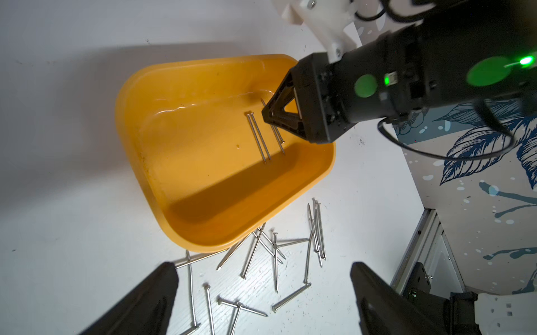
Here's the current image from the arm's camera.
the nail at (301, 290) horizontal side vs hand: right
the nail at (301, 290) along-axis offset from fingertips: 10.8 cm
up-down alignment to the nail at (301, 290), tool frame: down: 19.5 cm
